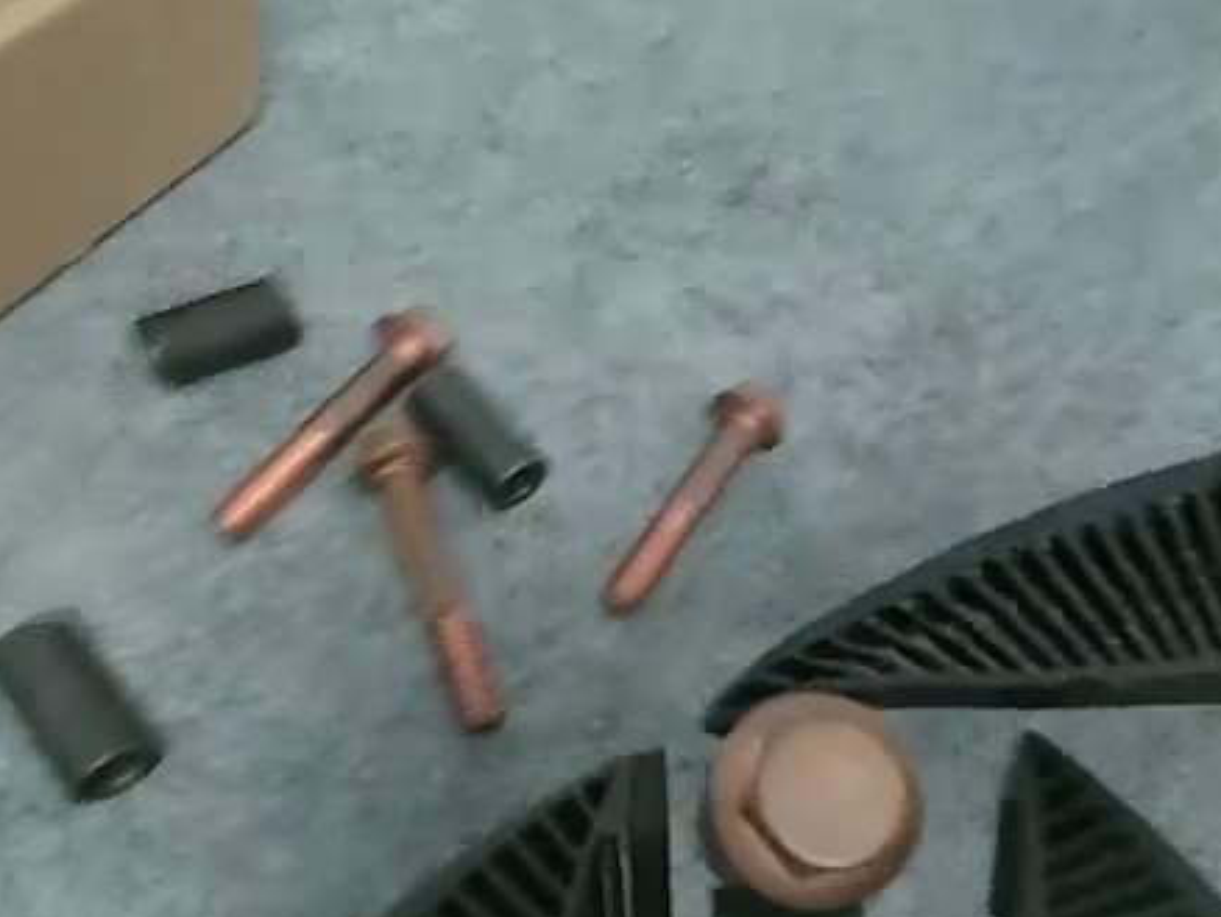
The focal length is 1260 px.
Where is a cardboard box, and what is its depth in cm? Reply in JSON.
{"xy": [59, 59], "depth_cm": 26.5}
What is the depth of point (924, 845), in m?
0.293
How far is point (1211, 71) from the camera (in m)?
0.510
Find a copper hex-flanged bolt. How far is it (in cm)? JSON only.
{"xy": [394, 464], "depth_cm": 28.8}
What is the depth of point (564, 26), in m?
0.407
